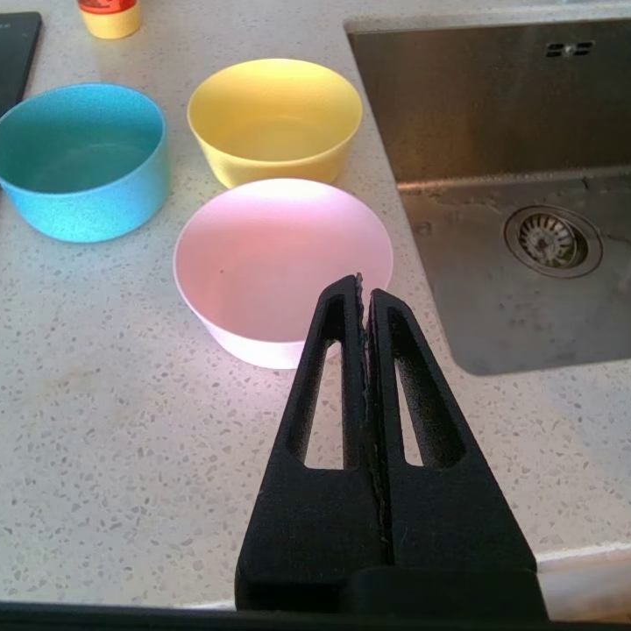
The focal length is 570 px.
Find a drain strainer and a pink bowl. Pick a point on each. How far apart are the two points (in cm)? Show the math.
Drain strainer: at (553, 239), depth ≈ 71.4 cm
Pink bowl: at (280, 235), depth ≈ 36.9 cm
Difference across the image ≈ 33.0 cm
Depth difference = 71.4 - 36.9 = 34.5 cm
Straight-line distance = √(difference across the image² + depth difference²) = √(33.0² + 34.5²) = 47.7 cm
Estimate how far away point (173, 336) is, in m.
0.345
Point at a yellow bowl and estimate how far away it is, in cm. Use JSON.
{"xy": [277, 108], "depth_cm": 44.9}
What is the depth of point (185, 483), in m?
0.293
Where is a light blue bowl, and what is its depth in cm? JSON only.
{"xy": [74, 150], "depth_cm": 41.9}
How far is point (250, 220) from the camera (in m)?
0.364
